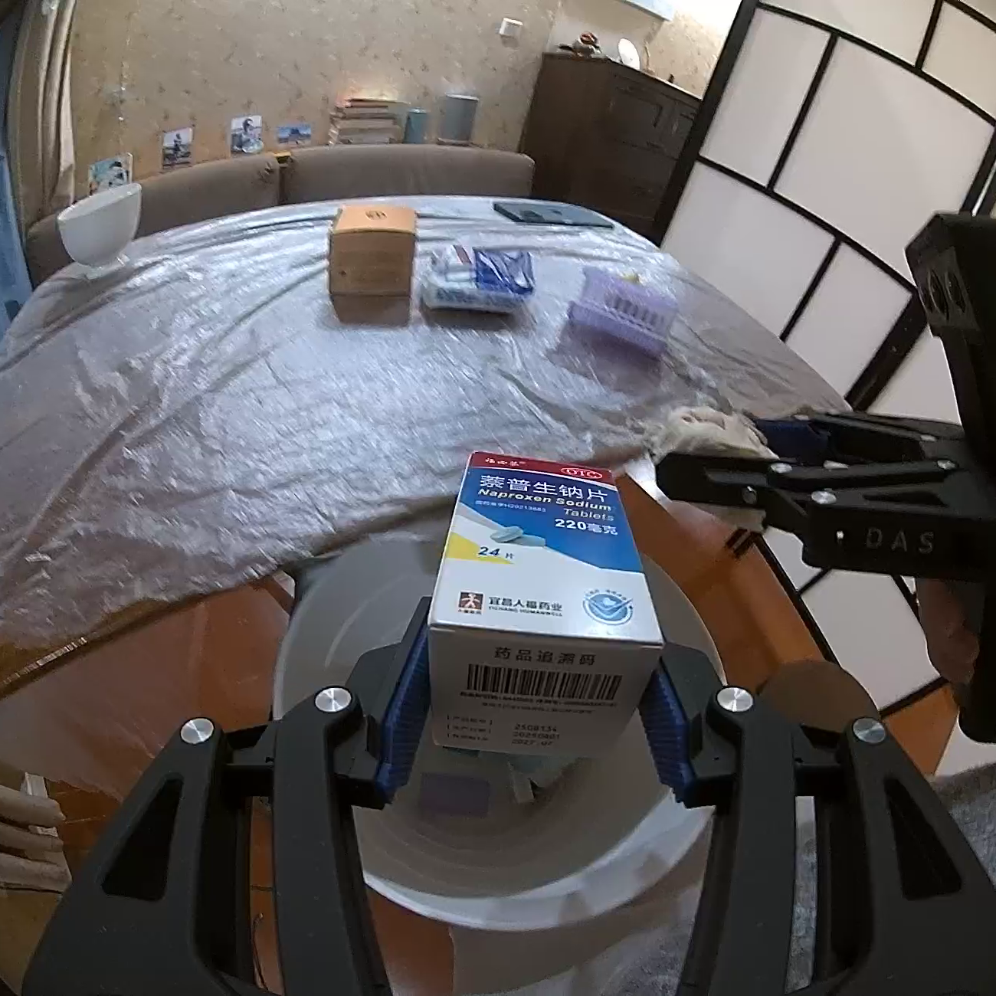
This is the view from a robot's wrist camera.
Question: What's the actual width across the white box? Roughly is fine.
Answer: 5 cm

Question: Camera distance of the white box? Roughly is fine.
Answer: 9 cm

